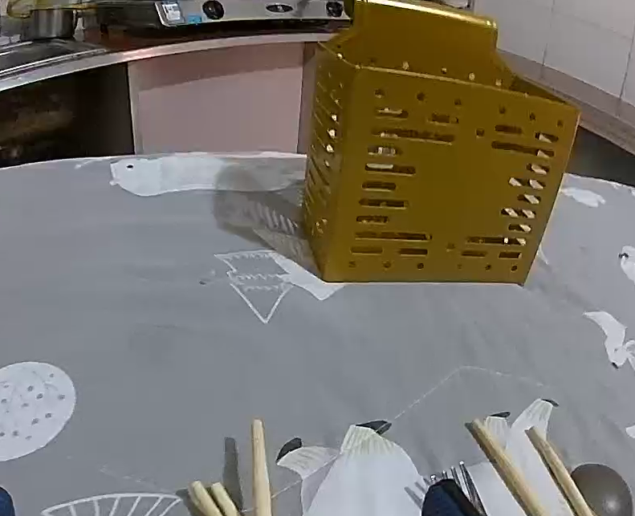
[request] Could you estimate how far the surface at (518, 62) is from the camera?
[reply] I'd estimate 1499 mm.
[request] Is the surface at (535, 490) at a shallower depth than the surface at (275, 51)? Return a boolean.
[reply] True
[request] Find the depth of the surface at (20, 5).
[reply] Estimated at 1072 mm.
[request] Could you estimate how far the surface at (361, 244) is from the camera?
[reply] 290 mm from the camera.
[request] what depth is the surface at (514, 254) at
[reply] I'd say 322 mm.
[request] Along the viewing direction, how far away is the surface at (575, 127)?
[reply] 274 mm.
[request] The surface at (514, 254) is how far from the surface at (518, 62)?
[reply] The distance is about 1465 mm.
